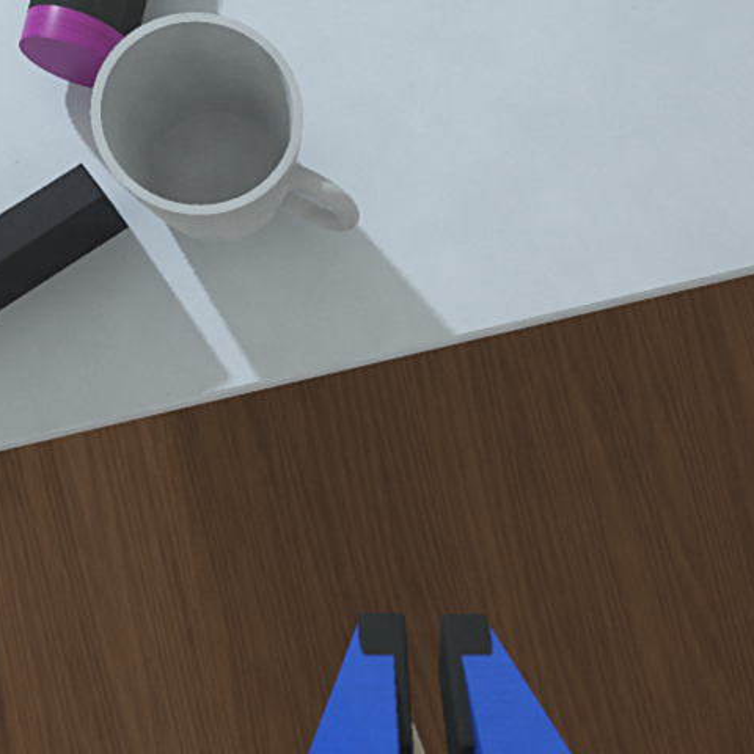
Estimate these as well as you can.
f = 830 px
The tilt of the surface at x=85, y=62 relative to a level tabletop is 90°.
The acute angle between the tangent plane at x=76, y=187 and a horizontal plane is 0°.
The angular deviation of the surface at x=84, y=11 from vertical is 73°.
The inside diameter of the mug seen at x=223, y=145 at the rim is 78 mm.
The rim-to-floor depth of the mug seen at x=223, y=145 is 74 mm.
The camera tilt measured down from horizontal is 83°.
